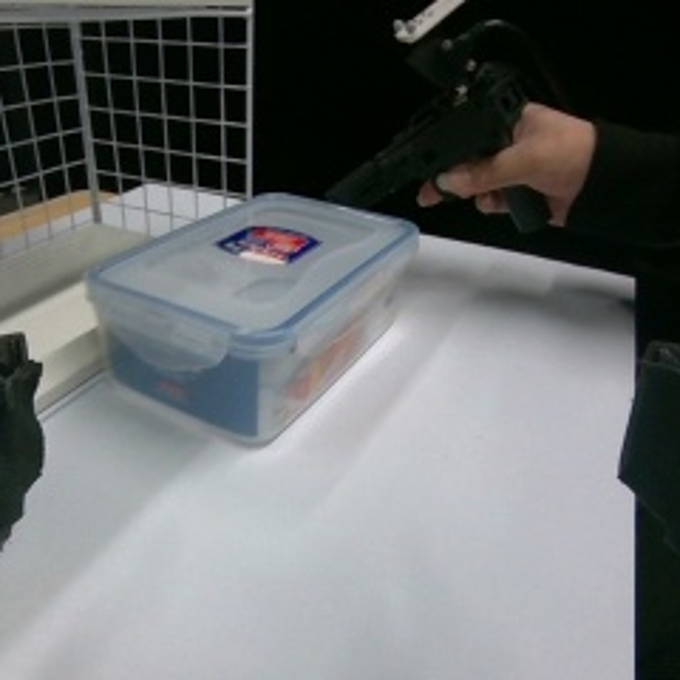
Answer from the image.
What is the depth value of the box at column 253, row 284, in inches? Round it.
13in
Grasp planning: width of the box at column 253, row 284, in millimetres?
192mm
